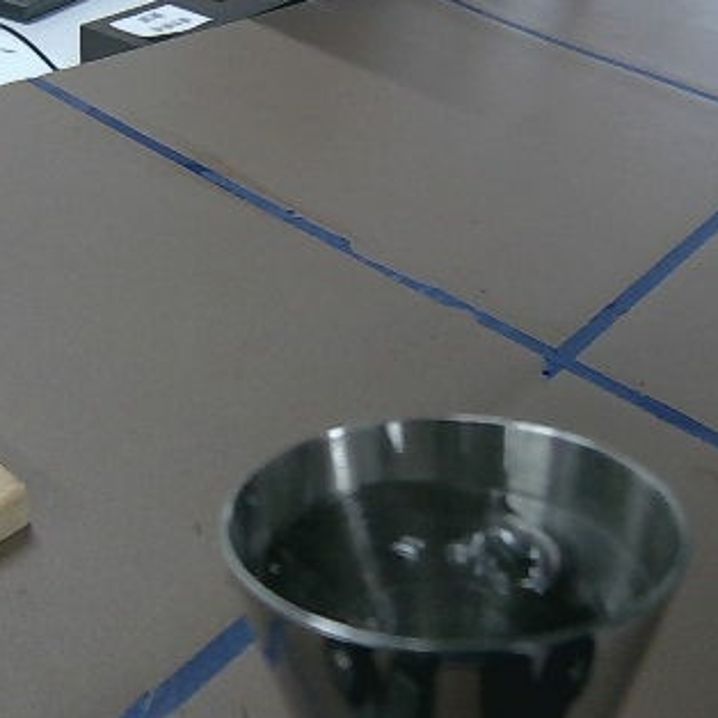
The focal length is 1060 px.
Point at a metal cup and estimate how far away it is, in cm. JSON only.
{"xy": [460, 579], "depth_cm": 13.2}
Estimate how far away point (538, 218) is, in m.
0.626
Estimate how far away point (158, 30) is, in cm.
88.6
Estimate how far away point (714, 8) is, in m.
1.047
